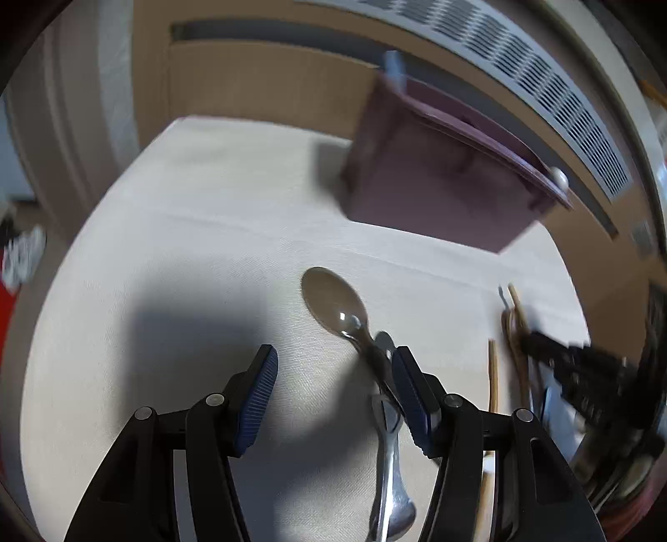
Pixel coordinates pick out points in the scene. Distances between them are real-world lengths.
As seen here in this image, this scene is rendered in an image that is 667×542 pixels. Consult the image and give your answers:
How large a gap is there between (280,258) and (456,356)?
0.433 ft

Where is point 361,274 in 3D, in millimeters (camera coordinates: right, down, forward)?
(17, -5, 165)

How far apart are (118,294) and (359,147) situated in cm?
18.9

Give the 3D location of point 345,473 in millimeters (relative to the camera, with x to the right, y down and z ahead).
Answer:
(6, 96, 103)

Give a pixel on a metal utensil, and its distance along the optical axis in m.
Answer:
(389, 466), 0.109 m

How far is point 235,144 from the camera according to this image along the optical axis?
19.6cm

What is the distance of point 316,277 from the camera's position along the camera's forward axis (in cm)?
15.3

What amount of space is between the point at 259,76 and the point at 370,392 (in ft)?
0.983

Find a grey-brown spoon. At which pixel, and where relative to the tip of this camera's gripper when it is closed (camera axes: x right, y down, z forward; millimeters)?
(333, 302), offset (0, -23, 17)

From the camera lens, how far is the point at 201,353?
0.368 feet

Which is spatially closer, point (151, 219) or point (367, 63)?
point (151, 219)

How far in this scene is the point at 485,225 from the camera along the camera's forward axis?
0.625 ft

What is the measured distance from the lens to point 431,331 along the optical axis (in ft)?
0.520

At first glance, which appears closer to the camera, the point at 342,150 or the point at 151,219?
the point at 151,219

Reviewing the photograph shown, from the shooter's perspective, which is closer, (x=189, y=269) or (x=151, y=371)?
(x=151, y=371)

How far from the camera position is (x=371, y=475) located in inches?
4.12

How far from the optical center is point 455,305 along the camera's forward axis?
176 millimetres

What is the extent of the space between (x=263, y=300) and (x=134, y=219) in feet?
0.359

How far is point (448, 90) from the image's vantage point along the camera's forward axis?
200 millimetres
